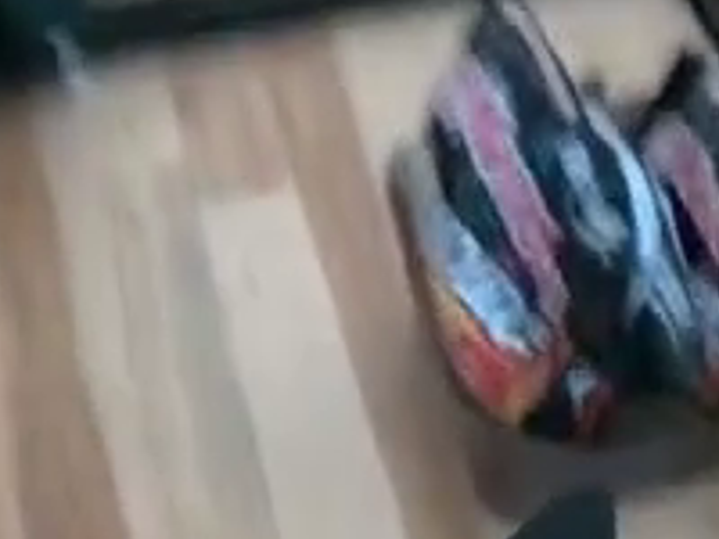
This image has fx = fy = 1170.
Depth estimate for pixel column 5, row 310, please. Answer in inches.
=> 19.8
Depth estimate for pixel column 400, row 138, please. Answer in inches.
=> 21.7
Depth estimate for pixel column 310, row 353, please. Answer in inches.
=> 19.0
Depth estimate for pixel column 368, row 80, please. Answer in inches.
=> 22.7
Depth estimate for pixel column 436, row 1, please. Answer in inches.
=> 24.0
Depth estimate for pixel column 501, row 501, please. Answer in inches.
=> 17.2
